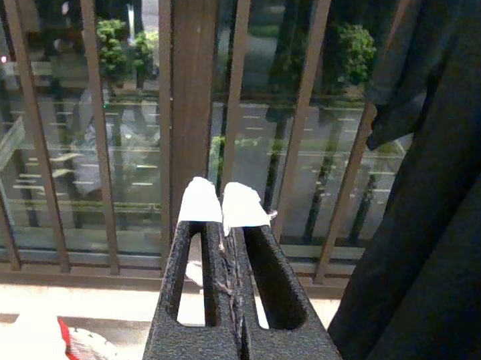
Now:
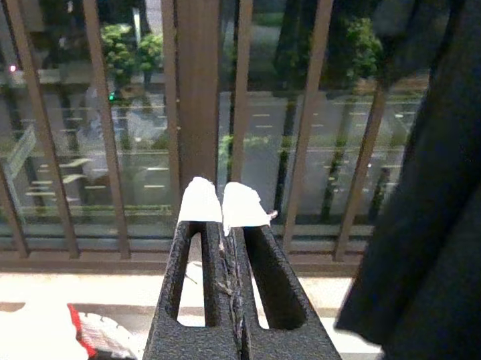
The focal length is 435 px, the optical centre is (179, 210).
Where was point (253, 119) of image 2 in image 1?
[245, 121]
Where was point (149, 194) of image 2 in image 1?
[137, 191]
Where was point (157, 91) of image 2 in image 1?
[150, 89]
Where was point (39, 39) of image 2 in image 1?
[32, 32]
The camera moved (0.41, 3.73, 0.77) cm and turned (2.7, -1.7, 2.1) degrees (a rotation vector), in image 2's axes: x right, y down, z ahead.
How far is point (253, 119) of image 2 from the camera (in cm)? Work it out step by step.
Same point in image 1: (245, 121)
Lens distortion: small
With the camera's turn undone = (245, 121) rotated by (-2.7, 1.7, -2.1) degrees = (255, 139)
Shift in y = 139 - 119 = 20 px
Pixels from centre = 139 - 210 = -71 px
Depth = (focal length * move down - pixels from centre * move ahead) / shift = (435 * 3.73 - (-71) * 0.77) / 20 = (1622.55 - (-54.67)) / 20 = 1677.22 / 20 = 83.9 cm
